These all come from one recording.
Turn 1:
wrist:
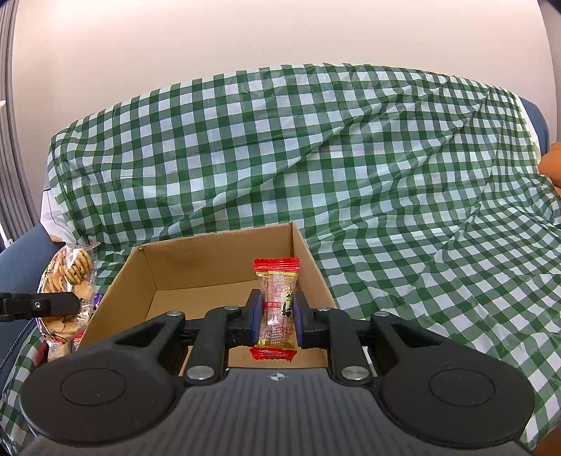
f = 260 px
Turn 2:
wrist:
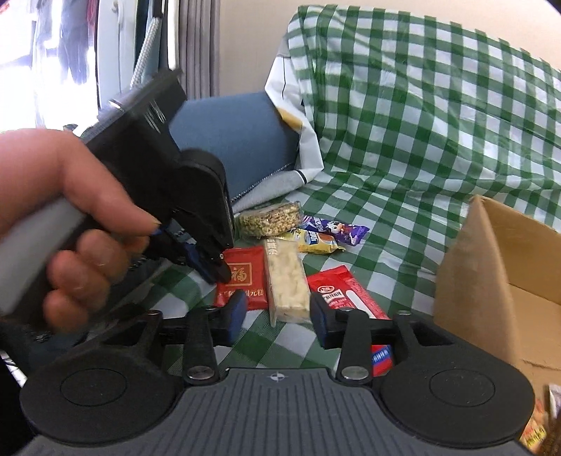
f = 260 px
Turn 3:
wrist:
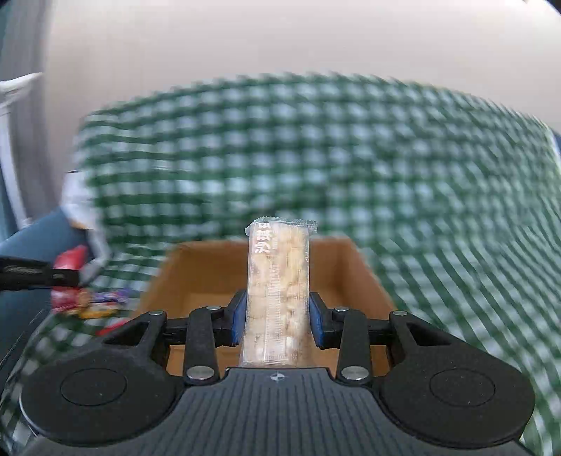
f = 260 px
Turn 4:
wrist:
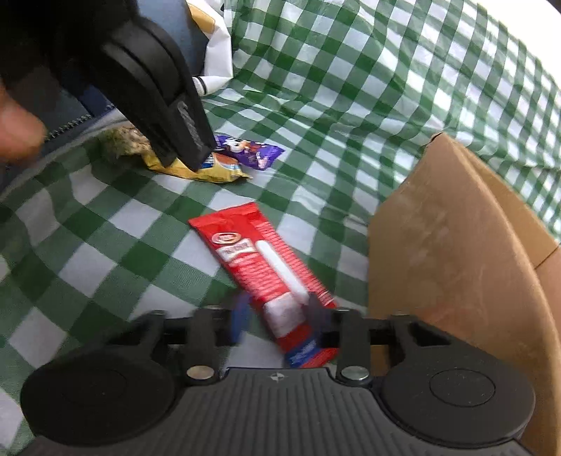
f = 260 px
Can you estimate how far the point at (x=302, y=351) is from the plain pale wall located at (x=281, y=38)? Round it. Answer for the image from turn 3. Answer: about 0.79 m
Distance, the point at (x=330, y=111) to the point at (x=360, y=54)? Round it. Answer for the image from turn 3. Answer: about 0.26 m
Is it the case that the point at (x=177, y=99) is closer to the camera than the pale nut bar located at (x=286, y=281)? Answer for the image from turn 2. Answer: yes
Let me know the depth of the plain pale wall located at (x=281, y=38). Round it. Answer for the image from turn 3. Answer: about 0.61 m
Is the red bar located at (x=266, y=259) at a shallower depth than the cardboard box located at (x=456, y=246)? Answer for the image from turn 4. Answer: no
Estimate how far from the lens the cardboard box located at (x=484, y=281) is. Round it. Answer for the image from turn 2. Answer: about 0.16 m
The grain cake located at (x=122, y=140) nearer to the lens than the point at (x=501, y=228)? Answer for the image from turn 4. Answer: no
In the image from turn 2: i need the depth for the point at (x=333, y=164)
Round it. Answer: about 0.55 m
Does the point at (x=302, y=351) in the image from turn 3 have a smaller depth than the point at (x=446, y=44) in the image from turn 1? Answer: yes
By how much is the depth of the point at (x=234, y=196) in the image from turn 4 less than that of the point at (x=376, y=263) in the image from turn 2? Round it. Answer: 0.10 m
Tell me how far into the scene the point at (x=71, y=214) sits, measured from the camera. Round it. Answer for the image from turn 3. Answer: about 0.49 m
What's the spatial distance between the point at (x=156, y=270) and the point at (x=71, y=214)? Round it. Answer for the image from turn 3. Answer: about 0.27 m
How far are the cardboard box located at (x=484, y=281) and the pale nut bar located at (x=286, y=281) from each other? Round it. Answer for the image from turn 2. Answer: about 0.19 m
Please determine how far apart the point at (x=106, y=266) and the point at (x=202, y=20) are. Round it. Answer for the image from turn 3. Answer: about 0.76 m
